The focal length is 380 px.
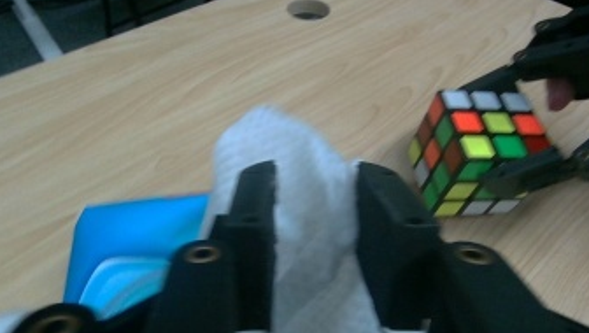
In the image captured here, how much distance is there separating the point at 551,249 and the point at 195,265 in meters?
0.27

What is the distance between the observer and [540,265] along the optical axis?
0.809 ft

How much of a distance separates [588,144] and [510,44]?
268 mm

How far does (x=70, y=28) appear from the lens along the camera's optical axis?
58.75 inches

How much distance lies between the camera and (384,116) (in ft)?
1.10

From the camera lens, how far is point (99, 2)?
1.63 meters

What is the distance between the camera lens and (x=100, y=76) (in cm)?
36.1

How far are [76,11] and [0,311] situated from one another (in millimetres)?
1716

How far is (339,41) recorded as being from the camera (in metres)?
0.41

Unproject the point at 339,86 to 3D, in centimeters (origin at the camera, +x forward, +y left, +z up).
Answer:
(36.0, -4.1, 7.4)

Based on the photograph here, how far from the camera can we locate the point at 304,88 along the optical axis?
0.36 meters

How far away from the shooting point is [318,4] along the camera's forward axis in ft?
1.53

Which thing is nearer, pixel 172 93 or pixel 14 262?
pixel 14 262

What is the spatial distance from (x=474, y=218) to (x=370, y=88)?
151 mm

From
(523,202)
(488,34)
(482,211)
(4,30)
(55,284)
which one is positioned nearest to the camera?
(55,284)

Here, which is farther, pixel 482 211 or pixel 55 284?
pixel 482 211

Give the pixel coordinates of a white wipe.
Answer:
[295,190]

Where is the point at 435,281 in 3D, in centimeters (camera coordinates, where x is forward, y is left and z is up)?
(7.2, -2.7, -2.2)
